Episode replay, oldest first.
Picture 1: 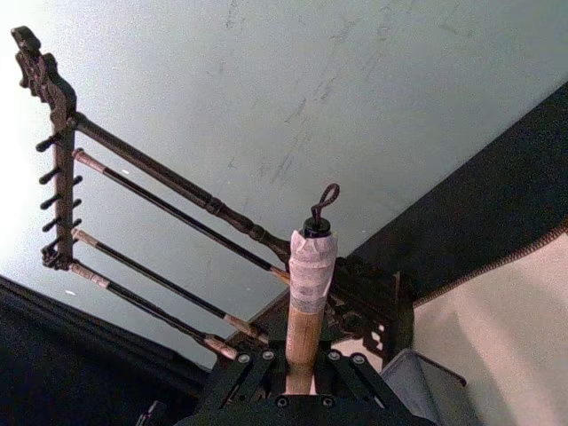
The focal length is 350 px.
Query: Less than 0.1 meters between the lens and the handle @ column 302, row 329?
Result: no
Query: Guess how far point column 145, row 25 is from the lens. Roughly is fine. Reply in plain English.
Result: The z-distance from the camera to point column 145, row 25 is 0.38 meters.
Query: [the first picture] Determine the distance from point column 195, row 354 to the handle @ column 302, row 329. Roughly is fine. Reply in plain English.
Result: Point column 195, row 354 and the handle @ column 302, row 329 are 1.03 meters apart.
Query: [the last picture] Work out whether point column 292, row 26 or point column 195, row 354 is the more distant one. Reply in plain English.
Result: Of point column 292, row 26 and point column 195, row 354, the one sitting further away is point column 195, row 354.
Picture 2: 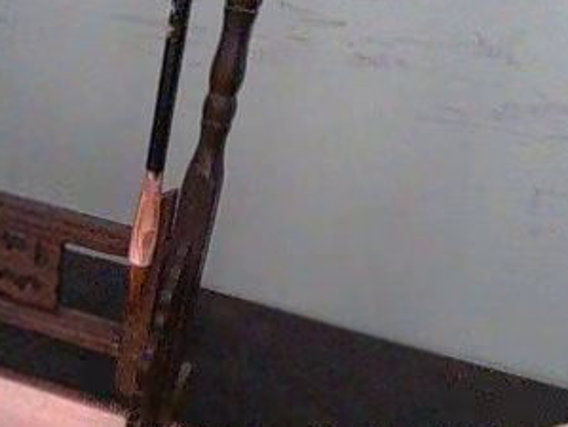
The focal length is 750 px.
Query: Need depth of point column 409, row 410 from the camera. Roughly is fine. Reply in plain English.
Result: From the lens, point column 409, row 410 is about 0.41 meters away.
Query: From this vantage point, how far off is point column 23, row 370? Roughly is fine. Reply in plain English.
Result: From the look of it, point column 23, row 370 is 0.36 meters from the camera.
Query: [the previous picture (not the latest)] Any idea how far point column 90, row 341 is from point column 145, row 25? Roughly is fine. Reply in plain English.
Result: The 3D distance between point column 90, row 341 and point column 145, row 25 comes to 0.95 meters.
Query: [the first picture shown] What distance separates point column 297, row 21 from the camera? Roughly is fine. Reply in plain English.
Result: From where the picture was taken, point column 297, row 21 is about 0.33 meters away.
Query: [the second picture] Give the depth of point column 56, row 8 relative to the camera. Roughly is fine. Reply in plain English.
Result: From the look of it, point column 56, row 8 is 0.46 meters from the camera.
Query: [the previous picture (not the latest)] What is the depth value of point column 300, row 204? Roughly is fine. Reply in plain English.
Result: The camera is separated from point column 300, row 204 by 0.50 meters.
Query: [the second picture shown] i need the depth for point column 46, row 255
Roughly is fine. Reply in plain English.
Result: The camera is separated from point column 46, row 255 by 0.31 meters.
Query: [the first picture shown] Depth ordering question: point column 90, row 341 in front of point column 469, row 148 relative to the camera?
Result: no
